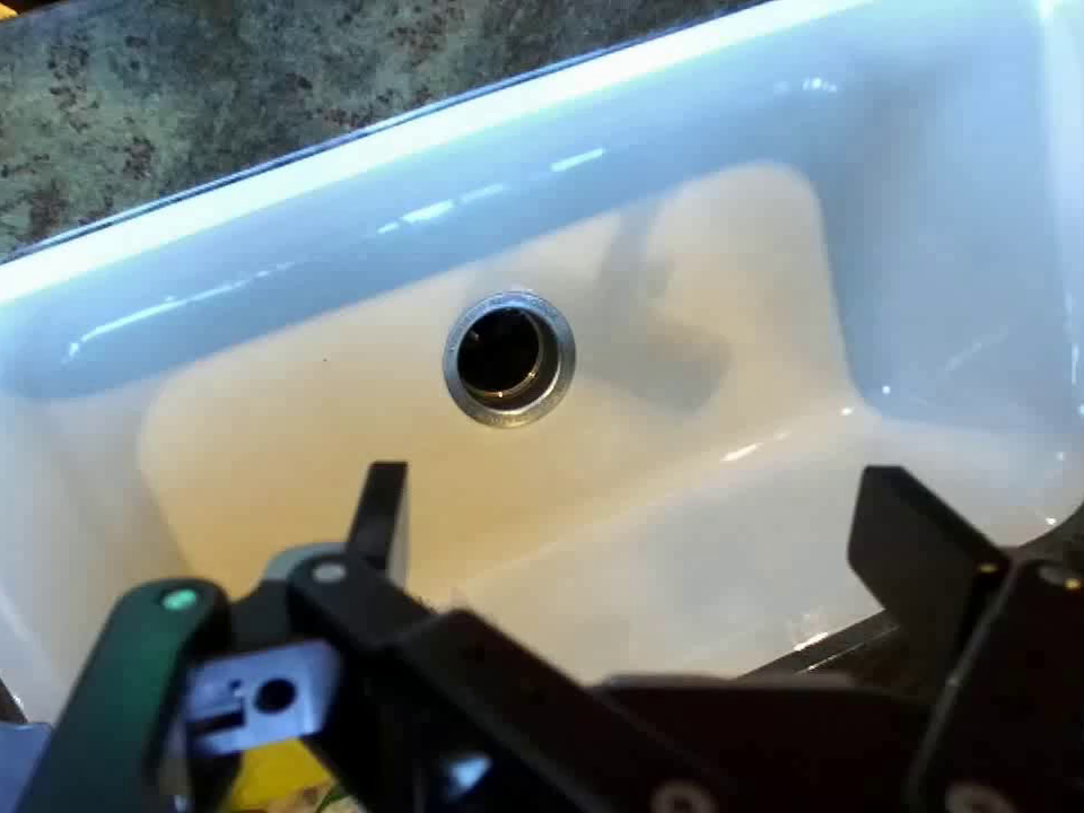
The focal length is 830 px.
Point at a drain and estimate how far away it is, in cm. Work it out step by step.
Position in the image: (508, 359)
Opposite edges: (495, 294), (523, 424)
Size in pixels = sqrt((523 - 495)^2 + (424 - 294)^2) = 133 px
Real size ≈ 11.3 cm
Depth = focal length * real size / size in pixels = 830 * 11.3 / 133 = 70.5 cm
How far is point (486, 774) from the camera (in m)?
0.082
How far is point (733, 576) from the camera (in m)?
0.727
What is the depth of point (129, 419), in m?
0.614
